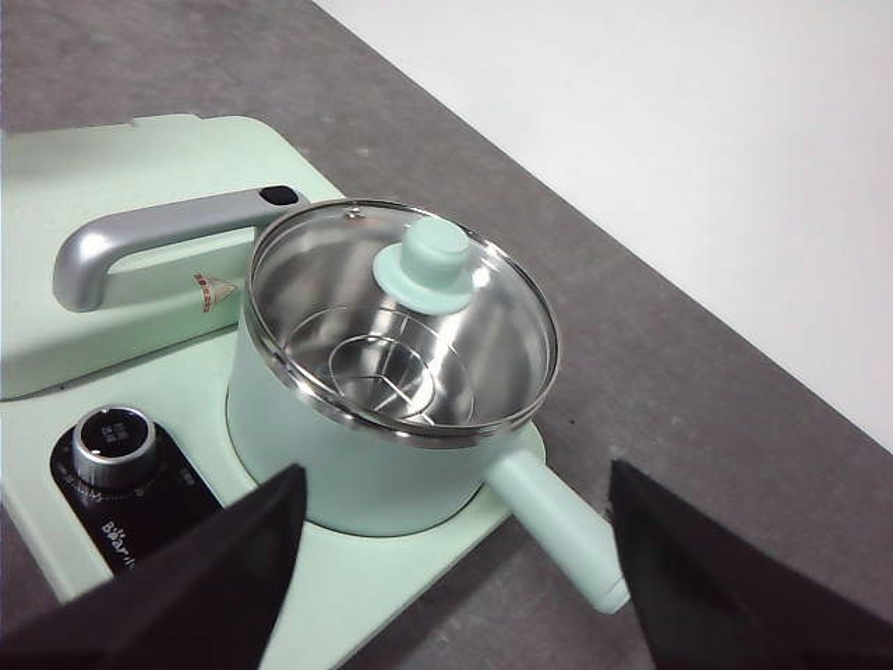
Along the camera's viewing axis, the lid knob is 278 mm out.
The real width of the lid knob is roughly 40 mm.
